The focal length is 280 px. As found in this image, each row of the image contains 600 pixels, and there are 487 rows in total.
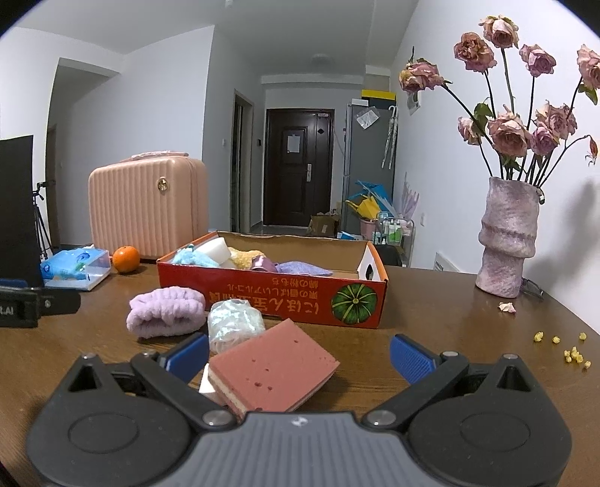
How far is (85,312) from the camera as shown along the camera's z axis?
346 millimetres

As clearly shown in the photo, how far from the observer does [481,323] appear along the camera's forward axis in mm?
375

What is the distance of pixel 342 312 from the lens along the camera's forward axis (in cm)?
36.1

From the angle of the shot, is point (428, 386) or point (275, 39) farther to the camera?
point (275, 39)

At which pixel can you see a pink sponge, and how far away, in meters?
[271, 368], 0.218 meters

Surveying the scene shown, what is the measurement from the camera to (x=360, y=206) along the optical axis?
265.9 centimetres

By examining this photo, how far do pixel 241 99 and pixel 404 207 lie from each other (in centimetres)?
271.2

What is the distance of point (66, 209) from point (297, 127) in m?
3.99

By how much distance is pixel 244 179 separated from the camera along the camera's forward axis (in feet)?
12.74

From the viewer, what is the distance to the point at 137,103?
240.4cm

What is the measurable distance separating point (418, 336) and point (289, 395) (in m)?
0.22

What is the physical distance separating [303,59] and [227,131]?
5.366 ft

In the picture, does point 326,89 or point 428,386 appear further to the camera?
point 326,89

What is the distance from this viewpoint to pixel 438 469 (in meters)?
0.04

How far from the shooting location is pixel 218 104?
2.66 metres

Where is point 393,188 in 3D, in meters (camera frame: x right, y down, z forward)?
(1.006, -0.892, 2.836)

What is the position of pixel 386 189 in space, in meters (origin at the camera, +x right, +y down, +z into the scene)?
(0.942, -0.884, 2.869)

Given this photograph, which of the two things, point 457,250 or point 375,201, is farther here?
point 375,201

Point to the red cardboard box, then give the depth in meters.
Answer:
(300,299), 0.362 meters
